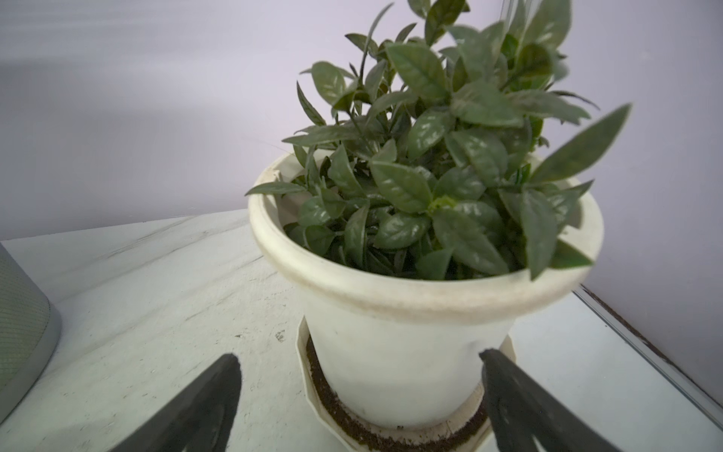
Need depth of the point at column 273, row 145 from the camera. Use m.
The point at column 273, row 145 has a depth from the camera of 0.383 meters.

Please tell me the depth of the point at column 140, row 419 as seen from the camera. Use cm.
The estimated depth of the point at column 140, row 419 from the camera is 17.7 centimeters.

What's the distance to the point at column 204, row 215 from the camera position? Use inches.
The z-distance from the camera to the point at column 204, row 215 is 15.3 inches.

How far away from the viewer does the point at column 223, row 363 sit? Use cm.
Seen from the camera, the point at column 223, row 363 lies at a depth of 8.7 centimeters.

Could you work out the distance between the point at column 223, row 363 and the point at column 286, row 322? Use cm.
As the crow flies, the point at column 223, row 363 to the point at column 286, row 322 is 15.7 centimeters.

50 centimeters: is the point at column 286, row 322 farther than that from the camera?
no

